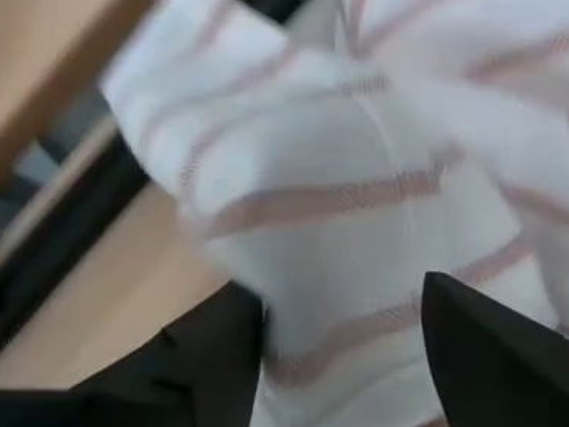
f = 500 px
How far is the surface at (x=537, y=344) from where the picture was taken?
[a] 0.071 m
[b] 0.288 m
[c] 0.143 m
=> [a]
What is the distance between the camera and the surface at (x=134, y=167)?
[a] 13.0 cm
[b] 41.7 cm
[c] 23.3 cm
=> [c]
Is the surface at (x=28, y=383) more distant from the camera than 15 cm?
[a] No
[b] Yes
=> [b]
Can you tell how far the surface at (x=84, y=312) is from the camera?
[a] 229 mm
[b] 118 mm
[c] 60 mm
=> [a]
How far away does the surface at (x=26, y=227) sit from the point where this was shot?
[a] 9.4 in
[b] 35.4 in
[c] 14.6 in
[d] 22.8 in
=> [a]
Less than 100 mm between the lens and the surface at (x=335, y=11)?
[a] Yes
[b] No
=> [b]
